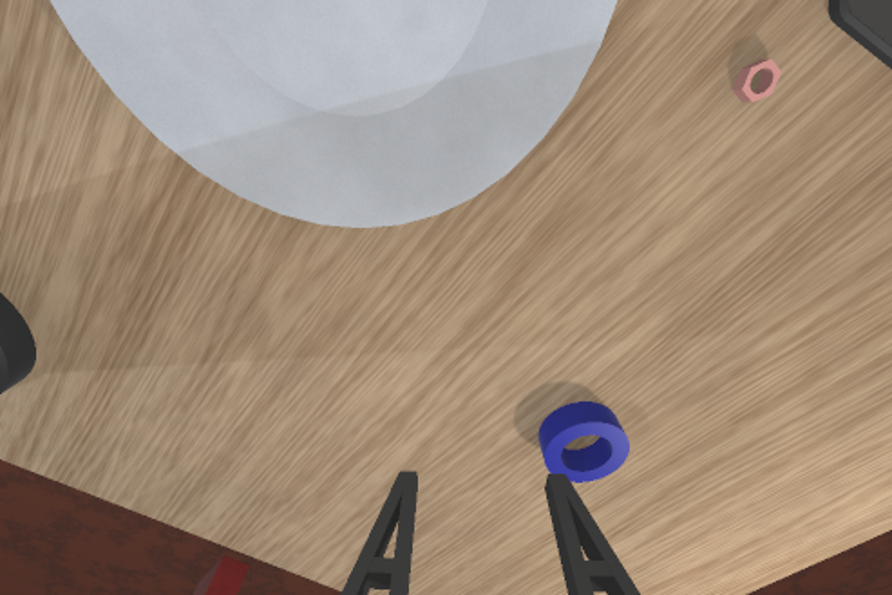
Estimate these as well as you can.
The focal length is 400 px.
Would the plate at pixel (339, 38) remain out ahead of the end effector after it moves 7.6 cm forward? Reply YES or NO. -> YES
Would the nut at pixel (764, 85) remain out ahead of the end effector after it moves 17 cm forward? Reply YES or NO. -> NO
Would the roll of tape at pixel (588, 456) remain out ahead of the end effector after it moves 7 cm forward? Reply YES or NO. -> YES
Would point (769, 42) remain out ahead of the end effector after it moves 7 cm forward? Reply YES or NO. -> YES
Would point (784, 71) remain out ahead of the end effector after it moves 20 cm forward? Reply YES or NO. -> NO
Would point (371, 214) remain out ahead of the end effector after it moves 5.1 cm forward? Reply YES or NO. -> YES
